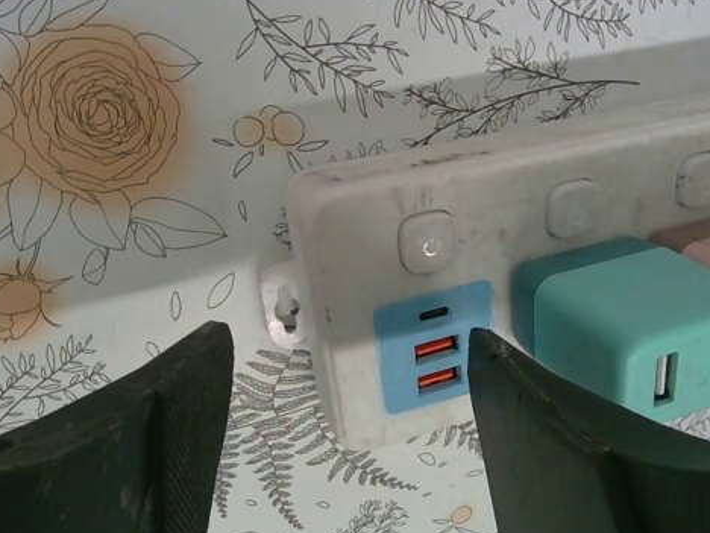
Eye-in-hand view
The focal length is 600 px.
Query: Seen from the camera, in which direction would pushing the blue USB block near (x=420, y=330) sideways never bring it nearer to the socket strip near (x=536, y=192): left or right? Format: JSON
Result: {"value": "left"}
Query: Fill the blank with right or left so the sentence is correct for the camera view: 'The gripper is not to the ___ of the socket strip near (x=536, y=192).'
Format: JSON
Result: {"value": "right"}
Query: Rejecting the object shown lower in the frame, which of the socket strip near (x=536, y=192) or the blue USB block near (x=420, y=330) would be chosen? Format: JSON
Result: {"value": "the socket strip"}
